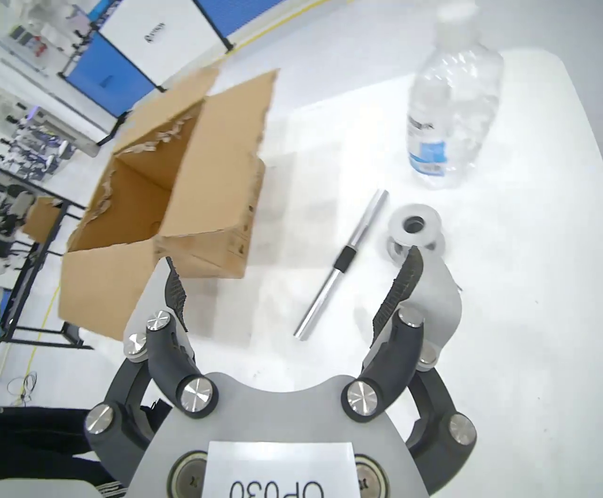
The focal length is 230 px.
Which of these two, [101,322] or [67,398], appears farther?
[67,398]

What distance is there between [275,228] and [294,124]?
0.778 ft

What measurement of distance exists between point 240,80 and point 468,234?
8.616 feet

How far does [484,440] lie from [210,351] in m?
0.350

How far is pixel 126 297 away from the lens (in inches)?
10.56

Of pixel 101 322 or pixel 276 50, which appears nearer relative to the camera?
pixel 101 322

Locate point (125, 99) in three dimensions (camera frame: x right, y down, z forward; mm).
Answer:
(-2691, -2311, 3531)

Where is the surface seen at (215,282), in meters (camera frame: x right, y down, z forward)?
(-0.136, 0.075, 0.405)

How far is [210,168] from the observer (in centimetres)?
25.7

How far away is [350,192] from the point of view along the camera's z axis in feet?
1.110

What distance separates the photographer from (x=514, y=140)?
0.250 meters

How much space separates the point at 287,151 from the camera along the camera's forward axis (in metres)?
0.443

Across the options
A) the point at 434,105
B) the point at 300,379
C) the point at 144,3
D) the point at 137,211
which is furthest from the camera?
the point at 144,3

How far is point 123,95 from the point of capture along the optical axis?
3461mm

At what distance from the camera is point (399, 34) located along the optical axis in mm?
1351

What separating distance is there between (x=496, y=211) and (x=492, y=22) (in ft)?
5.486

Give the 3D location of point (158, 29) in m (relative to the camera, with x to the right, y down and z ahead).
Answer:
(-1.631, -2.637, 2.596)

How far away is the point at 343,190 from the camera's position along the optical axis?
34.5 cm

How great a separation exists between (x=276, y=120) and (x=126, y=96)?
4.445 metres

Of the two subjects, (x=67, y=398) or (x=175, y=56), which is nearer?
(x=67, y=398)

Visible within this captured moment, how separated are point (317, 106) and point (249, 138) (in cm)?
28.5

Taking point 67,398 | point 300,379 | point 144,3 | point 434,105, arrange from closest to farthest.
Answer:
point 434,105 < point 300,379 < point 67,398 < point 144,3

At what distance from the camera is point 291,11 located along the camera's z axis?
7.393 ft
